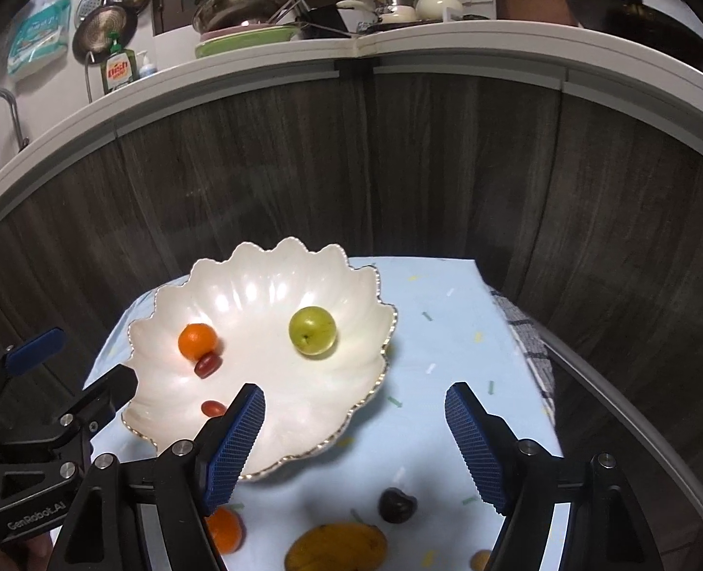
Input: What depth does the camera see the spot at pixel (x=390, y=214) at?
Output: 60.2 cm
Input: Depth of the spot at pixel (x=429, y=304) from the viewer?
Output: 35.0 cm
Input: How far from the camera would you say the spot at pixel (x=156, y=437) is?
Output: 18.4 cm
Input: Judging by depth only, is the spot at pixel (x=484, y=268) nearer to the viewer than the spot at pixel (x=540, y=331)? (Y/N)
Output: N
Input: Estimate depth: the spot at pixel (x=338, y=314).
Output: 32.8 cm
Input: distance from camera to the spot at pixel (x=288, y=85)?
Output: 42.2 cm
Input: Tell me the distance between the spot at pixel (x=338, y=314) and the spot at pixel (x=288, y=85).
Output: 39.9 cm
Input: How far is the spot at pixel (x=540, y=331) away from the spot at pixel (x=484, y=268)?
Output: 13.0 cm
